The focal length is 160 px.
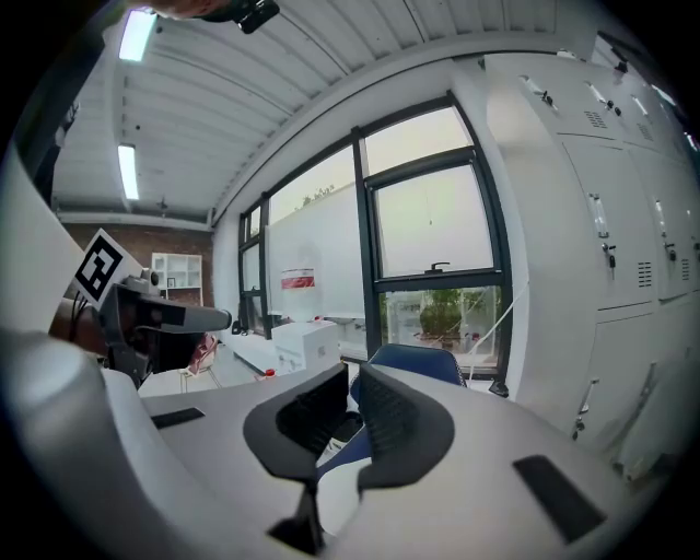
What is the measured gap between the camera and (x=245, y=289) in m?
2.834

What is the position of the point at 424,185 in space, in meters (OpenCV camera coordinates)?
(0.542, -0.724, 1.092)

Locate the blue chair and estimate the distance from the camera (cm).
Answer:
(421, 362), 54.8 cm

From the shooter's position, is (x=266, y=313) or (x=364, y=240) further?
(x=266, y=313)

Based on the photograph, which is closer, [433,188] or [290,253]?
[290,253]

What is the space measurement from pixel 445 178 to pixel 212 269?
462.4 cm

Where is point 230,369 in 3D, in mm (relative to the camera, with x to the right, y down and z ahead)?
(-1828, 1308, 1977)

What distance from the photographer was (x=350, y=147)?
150.0 centimetres

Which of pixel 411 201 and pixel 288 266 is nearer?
pixel 288 266

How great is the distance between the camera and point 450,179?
986 millimetres

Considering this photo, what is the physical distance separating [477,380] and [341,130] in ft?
8.365

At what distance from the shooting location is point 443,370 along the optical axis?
490 millimetres

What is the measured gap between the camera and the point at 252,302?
8.938ft

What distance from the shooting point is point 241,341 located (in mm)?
2238

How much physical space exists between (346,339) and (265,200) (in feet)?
8.126

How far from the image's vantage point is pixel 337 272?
1.587 meters

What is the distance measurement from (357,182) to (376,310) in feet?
3.726

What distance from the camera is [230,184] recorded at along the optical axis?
2.382m
